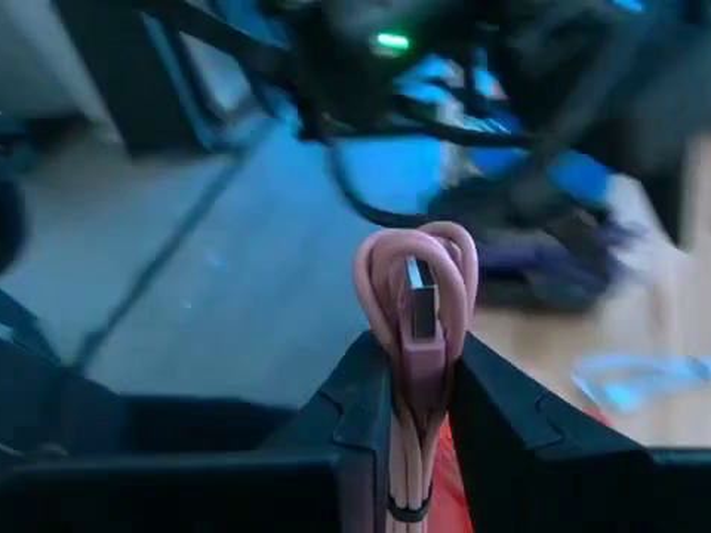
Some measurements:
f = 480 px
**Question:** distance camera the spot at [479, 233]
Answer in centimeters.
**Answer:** It's roughly 22.6 centimeters from the lens.

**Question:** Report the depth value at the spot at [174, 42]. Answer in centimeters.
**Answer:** About 251.9 centimeters.

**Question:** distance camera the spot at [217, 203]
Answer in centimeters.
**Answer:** Somewhere near 231.3 centimeters.

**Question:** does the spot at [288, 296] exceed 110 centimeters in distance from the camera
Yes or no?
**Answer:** yes

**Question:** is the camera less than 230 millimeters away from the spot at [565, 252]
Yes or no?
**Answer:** no

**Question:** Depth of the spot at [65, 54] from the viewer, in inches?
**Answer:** I'd say 119.4 inches.

